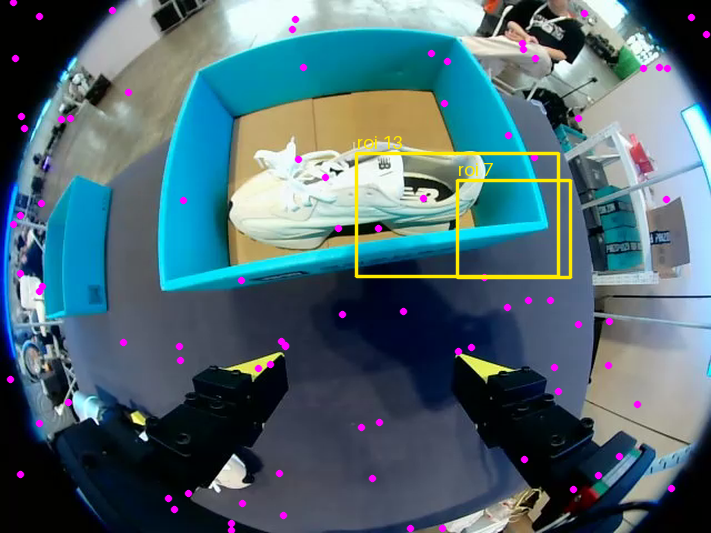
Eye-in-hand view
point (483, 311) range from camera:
31.1cm
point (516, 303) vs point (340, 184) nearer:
point (340, 184)
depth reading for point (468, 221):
31.7cm
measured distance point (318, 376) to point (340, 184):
24.5cm
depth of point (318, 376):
29.3cm
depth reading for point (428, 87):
30.6cm
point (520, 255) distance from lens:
31.9cm
